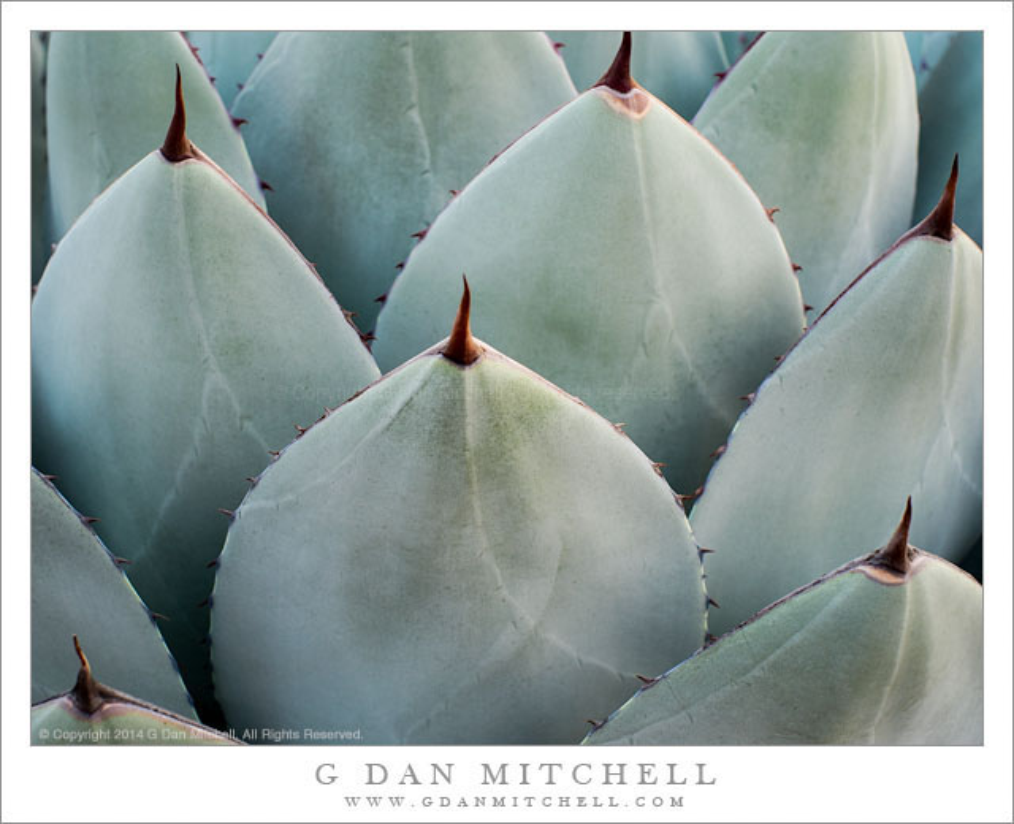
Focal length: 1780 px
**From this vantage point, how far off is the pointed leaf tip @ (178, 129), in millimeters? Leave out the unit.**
396

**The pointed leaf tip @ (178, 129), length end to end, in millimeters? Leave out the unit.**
22

